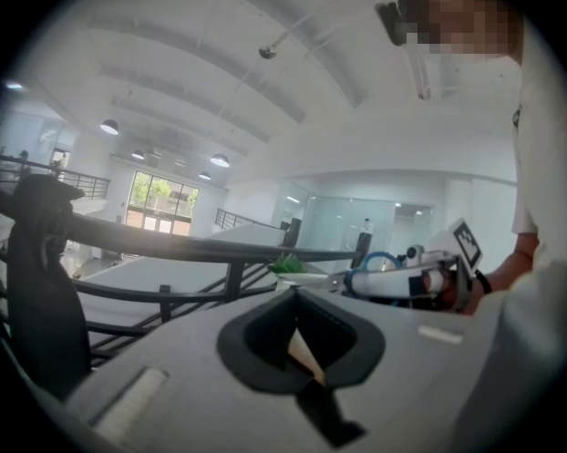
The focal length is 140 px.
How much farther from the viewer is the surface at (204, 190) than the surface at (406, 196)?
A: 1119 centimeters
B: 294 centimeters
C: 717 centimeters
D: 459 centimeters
B

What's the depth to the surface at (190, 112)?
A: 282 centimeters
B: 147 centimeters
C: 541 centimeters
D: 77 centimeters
A

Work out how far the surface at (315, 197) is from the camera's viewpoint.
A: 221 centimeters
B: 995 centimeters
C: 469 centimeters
C

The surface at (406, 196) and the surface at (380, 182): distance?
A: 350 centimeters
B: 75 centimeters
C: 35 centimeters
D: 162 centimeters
B

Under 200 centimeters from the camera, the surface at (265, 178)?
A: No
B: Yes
A

